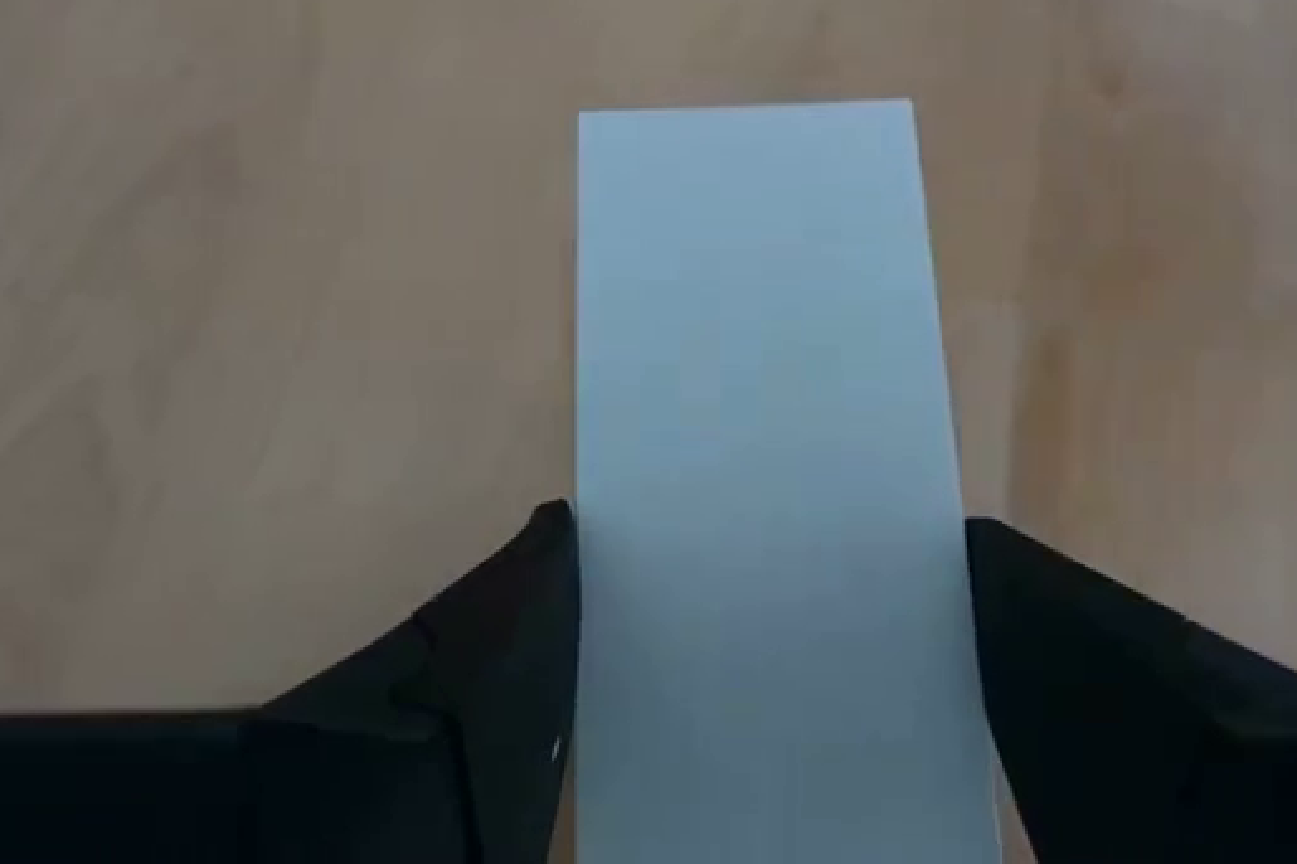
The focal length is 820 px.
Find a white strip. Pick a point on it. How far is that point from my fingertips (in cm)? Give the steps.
Where the fingertips would meet: at (763, 553), depth ≈ 10.9 cm
White strip: at (784, 729), depth ≈ 10.2 cm
Ahead = object depth − fingertip depth = 10.2 − 10.9 = -0.7 cm
Right of the fingertips ≈ 0.2 cm
Down from the fingertips ≈ 2.1 cm
Straight-line distance = √(ahead² + right² + down²) = √((-0.7)² + 0.2² + 2.1²) = 2.2 cm
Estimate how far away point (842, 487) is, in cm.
10.9
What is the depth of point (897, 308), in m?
0.116
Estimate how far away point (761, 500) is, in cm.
10.9
